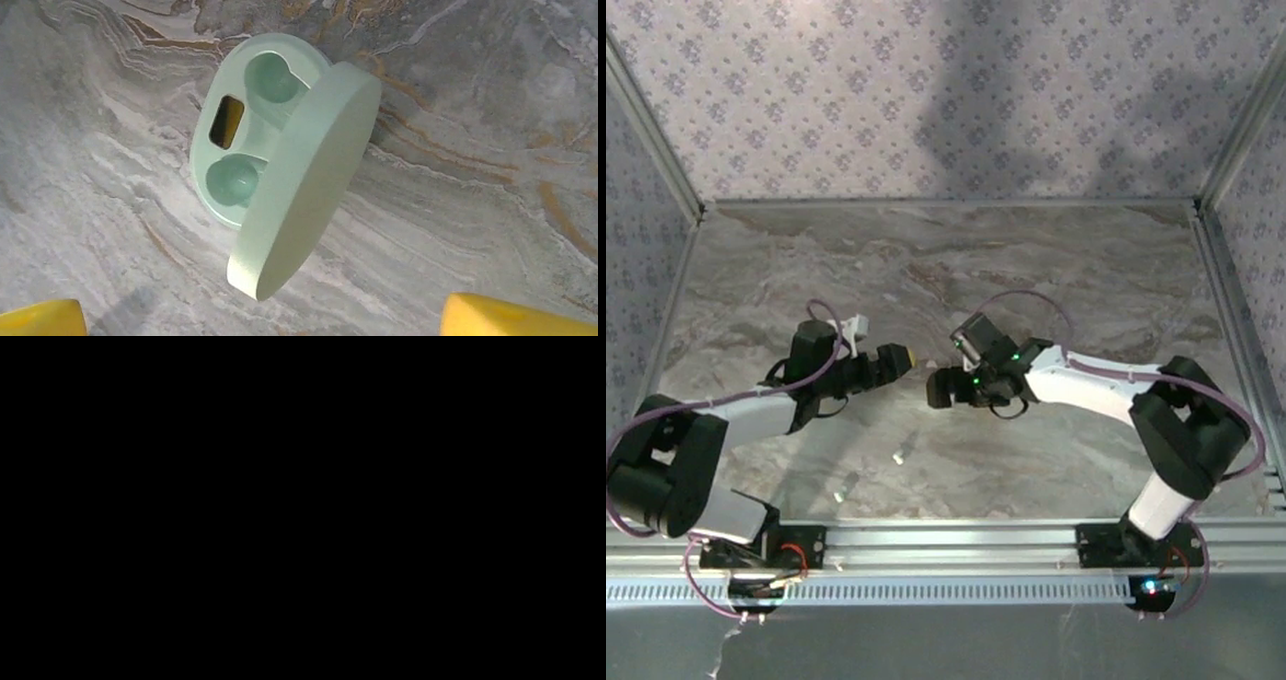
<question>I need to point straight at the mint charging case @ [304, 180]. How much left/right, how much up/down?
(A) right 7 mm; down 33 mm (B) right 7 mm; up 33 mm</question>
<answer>(B) right 7 mm; up 33 mm</answer>
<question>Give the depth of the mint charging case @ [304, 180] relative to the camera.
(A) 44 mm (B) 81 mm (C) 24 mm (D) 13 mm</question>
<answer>(B) 81 mm</answer>
